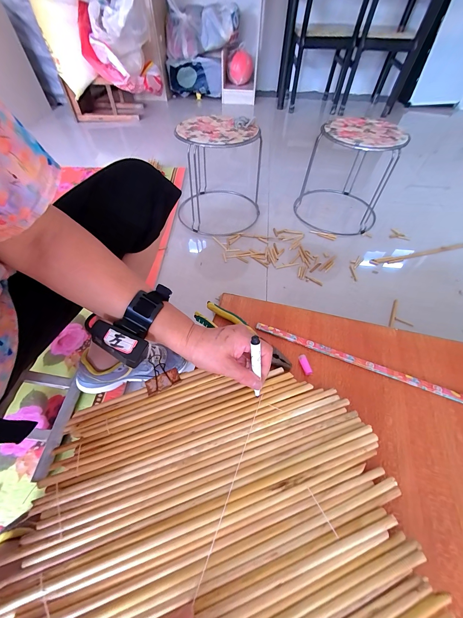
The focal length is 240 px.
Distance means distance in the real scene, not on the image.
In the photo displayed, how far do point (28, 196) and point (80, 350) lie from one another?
54.4 centimetres

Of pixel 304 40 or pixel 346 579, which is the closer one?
pixel 346 579

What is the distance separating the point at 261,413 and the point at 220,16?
114.71 inches

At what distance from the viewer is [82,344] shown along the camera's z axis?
670mm

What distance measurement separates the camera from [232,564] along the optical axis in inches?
9.89

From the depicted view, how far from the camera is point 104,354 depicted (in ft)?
1.768

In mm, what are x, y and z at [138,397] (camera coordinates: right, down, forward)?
(-136, 130, 351)

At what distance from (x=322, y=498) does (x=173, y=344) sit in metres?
0.257

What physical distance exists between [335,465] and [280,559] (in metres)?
0.114

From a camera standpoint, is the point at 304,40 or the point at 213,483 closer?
the point at 213,483

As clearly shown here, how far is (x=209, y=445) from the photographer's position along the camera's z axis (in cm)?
31.5

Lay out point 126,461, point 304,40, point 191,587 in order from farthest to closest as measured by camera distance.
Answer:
1. point 304,40
2. point 126,461
3. point 191,587

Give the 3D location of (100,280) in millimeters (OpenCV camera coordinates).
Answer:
(-159, -34, 290)

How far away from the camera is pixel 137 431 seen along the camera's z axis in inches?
12.79

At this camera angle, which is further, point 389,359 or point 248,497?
point 389,359

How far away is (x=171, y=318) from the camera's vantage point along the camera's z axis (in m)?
0.314

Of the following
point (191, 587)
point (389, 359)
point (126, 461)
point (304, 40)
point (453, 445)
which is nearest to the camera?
point (191, 587)

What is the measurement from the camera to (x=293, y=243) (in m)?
0.962

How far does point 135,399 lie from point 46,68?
251.6 centimetres

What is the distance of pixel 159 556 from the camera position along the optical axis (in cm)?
25.6

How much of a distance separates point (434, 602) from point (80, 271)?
1.627ft

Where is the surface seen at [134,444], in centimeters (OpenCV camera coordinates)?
(-12.8, 17.9, 31.6)

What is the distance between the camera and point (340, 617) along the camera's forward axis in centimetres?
22.8
